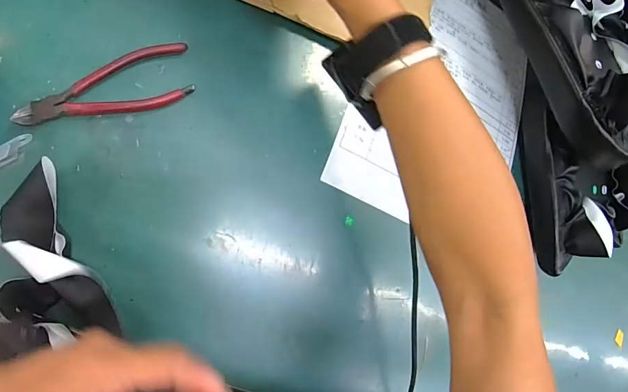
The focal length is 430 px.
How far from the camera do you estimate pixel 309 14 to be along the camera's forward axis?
362 mm

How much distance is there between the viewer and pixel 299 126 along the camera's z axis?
1.202 feet

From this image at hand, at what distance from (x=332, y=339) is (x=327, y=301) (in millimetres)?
37

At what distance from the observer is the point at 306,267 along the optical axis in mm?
365

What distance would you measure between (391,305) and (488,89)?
0.25m

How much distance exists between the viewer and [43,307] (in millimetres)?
271

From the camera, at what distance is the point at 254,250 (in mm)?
347

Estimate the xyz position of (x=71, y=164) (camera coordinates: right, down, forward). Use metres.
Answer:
(-0.193, -0.023, 0.302)

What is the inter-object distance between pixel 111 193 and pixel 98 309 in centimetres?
9.5

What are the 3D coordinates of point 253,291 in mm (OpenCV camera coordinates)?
(-48, 80, 346)

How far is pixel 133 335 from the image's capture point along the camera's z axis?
0.31 meters

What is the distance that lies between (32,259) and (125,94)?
0.509ft

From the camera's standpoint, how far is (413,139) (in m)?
0.25

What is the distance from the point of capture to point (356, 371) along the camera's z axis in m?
0.38

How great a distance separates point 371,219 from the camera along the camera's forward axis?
38.9cm

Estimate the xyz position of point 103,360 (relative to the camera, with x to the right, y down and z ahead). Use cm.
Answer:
(-9.3, 8.0, 17.2)

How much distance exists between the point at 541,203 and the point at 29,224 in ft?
1.62

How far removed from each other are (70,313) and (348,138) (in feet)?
0.92
